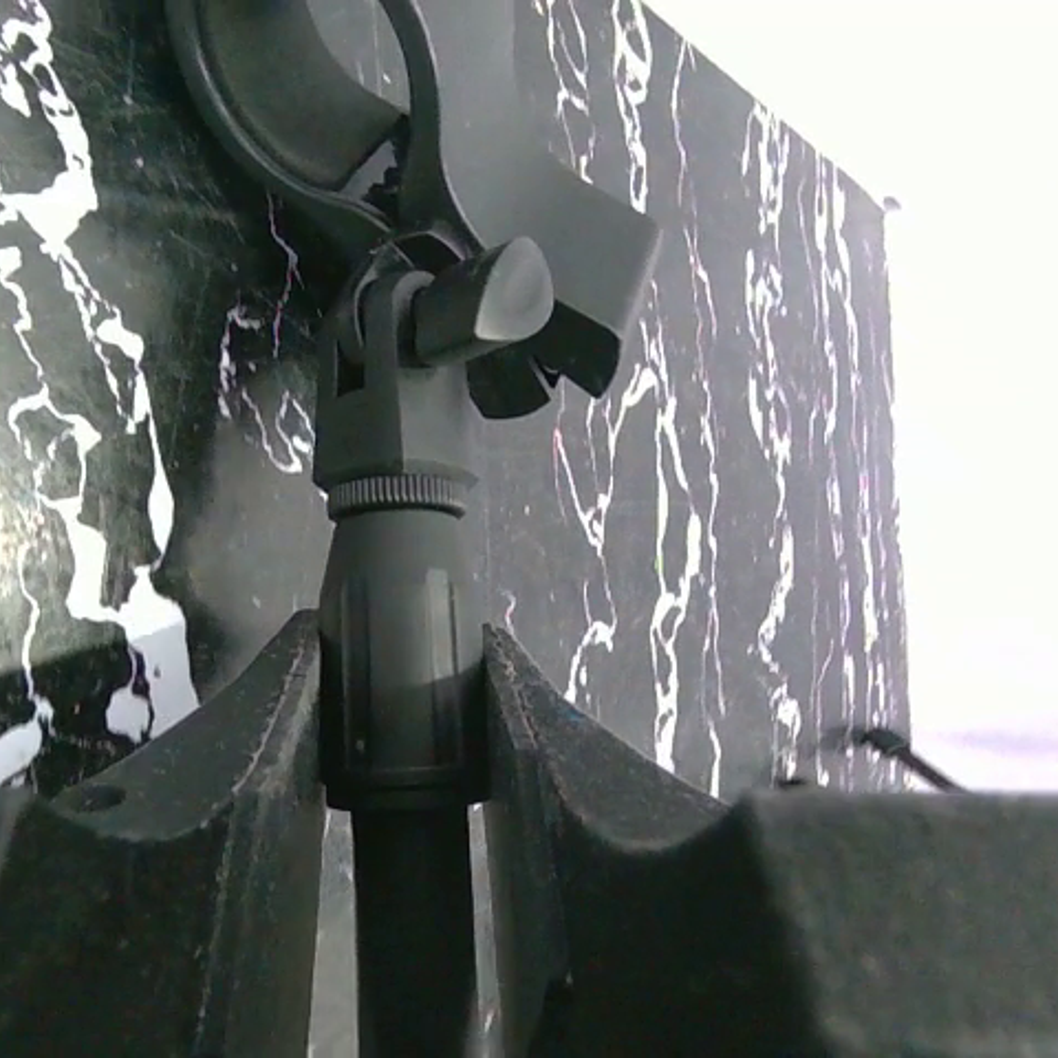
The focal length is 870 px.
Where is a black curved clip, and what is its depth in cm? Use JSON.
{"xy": [450, 177], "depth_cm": 13.4}
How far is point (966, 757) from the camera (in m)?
0.594
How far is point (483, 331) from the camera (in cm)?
12.3
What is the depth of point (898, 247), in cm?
60.2
